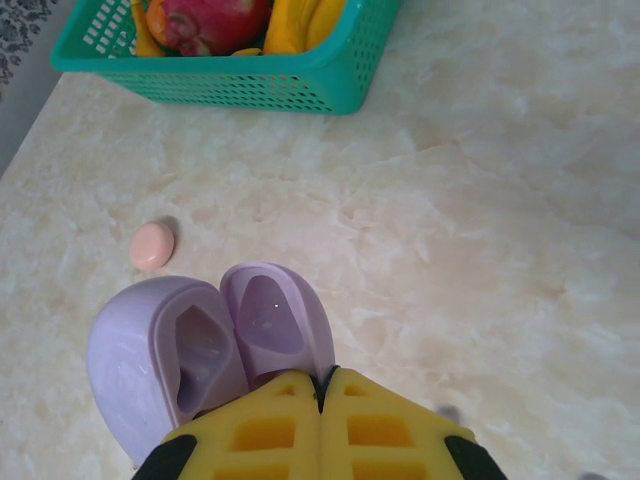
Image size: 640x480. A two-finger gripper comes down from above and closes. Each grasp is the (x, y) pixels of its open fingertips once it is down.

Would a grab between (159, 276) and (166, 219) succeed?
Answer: Yes

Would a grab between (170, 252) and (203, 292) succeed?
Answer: No

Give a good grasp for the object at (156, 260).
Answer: [[141, 281], [172, 216]]

